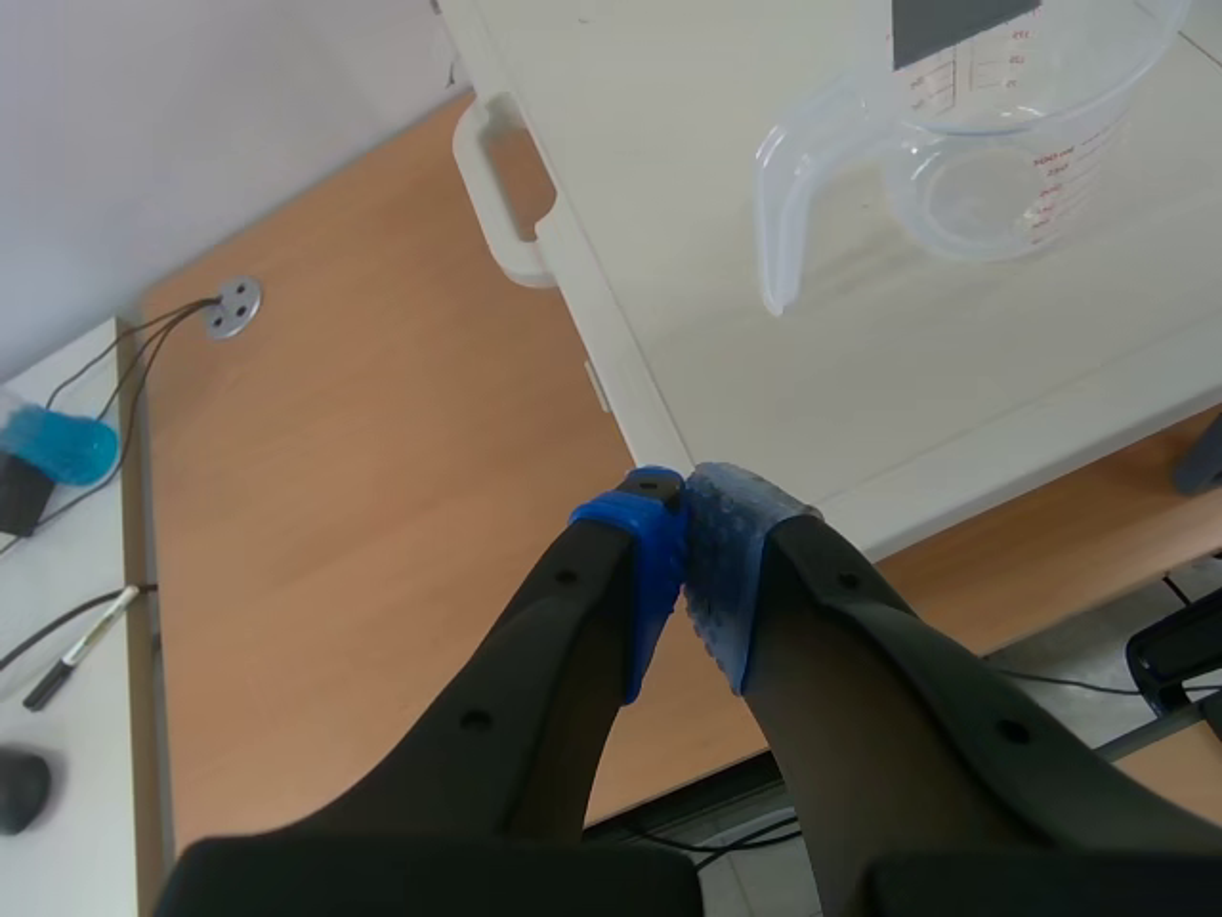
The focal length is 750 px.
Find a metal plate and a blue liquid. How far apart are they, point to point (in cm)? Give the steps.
Metal plate: pixel (239, 295), depth ≈ 77.4 cm
Blue liquid: pixel (73, 449), depth ≈ 71.1 cm
Difference in the image plane ≈ 20.7 cm
Depth difference = 77.4 − 71.1 = 6.3 cm
Total distance = √(difference in the image plane² + depth difference²) = √(20.7² + 6.3²) = 21.6 cm
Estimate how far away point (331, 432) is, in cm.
66.3
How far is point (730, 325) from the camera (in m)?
0.320
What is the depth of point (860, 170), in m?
0.328
